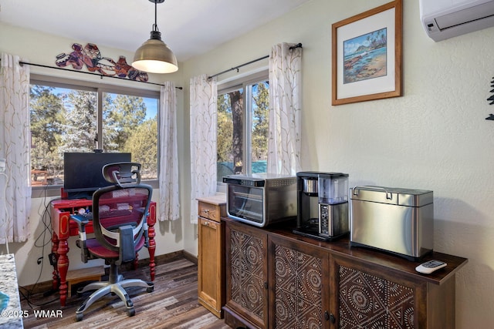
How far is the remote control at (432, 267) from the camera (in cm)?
126.2
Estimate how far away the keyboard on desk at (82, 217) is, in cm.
261.3
